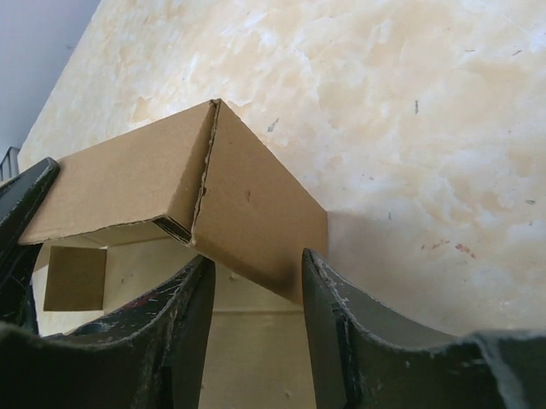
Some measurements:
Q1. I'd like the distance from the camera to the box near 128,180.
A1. That's 12.6 cm.

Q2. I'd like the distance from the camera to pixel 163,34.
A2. That's 38.3 cm.

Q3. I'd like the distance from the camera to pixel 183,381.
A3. That's 9.0 cm.

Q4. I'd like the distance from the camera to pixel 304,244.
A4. That's 16.3 cm.

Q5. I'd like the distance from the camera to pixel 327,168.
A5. That's 20.0 cm.

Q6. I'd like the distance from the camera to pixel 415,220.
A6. That's 16.1 cm.

